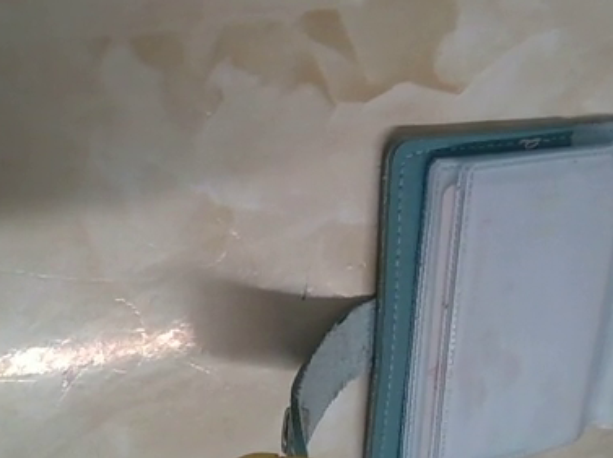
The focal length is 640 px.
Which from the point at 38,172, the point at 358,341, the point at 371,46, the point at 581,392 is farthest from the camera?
the point at 581,392

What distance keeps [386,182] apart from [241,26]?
1.98 inches

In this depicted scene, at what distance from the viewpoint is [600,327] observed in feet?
0.65

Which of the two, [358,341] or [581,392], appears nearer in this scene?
[358,341]

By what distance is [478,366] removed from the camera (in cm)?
18.0

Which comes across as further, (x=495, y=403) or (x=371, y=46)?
(x=495, y=403)

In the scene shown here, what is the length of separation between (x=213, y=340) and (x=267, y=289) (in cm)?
1.8

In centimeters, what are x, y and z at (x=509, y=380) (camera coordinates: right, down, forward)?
(5.9, 4.4, 18.6)

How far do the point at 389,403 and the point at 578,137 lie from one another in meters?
0.09

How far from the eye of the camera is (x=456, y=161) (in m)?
0.16

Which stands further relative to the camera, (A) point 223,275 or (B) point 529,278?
(B) point 529,278

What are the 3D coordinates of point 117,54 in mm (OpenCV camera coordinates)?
(-36, -34, 123)

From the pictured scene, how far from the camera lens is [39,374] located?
0.441 feet

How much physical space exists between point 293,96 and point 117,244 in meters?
0.05

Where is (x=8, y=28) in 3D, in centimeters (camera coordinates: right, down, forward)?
(-5.3, -3.6, 11.3)

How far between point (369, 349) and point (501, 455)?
0.199ft

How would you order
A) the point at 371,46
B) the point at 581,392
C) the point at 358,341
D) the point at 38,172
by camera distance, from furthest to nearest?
the point at 581,392 → the point at 358,341 → the point at 371,46 → the point at 38,172

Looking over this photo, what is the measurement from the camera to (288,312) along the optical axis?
0.518 feet

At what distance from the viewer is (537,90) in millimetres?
171

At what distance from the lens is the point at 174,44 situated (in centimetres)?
12.7

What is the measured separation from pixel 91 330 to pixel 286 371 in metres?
0.05

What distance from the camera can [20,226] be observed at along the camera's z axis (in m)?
0.12

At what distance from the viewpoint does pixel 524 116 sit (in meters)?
0.17
